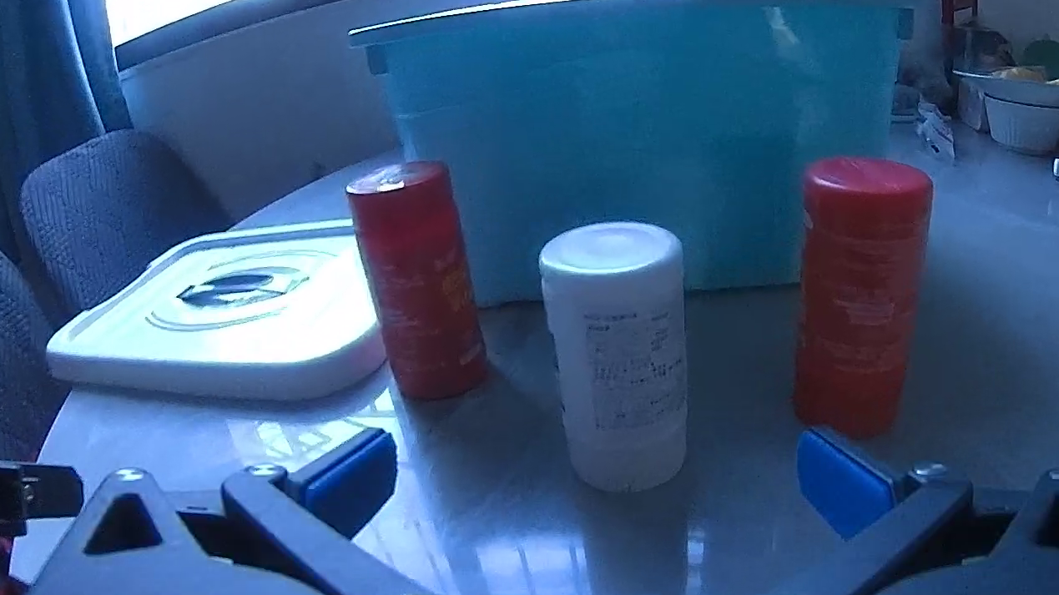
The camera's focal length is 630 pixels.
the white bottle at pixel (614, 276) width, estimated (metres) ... 0.04
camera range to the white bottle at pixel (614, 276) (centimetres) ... 19
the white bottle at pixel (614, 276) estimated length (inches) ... 4
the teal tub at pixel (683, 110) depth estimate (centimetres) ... 30
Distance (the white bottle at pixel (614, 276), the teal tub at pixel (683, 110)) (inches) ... 6
